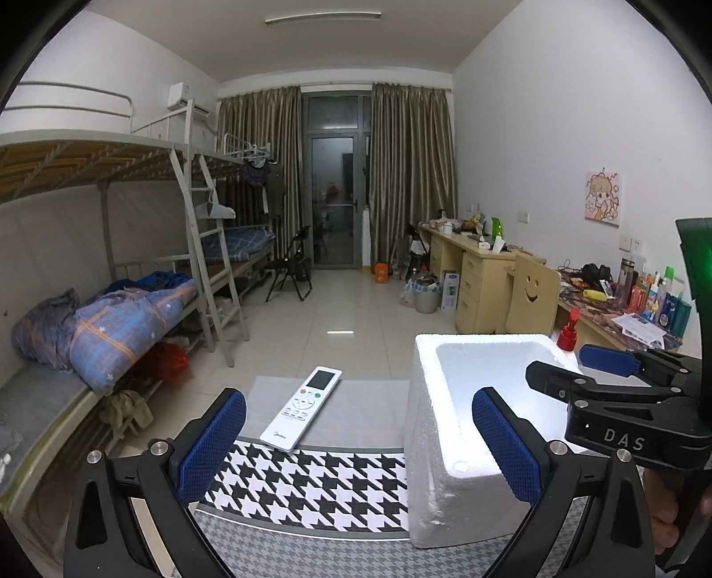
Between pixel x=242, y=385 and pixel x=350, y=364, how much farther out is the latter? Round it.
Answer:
26 centimeters
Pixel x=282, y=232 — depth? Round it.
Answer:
352 centimeters
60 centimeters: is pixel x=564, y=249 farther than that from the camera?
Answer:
yep
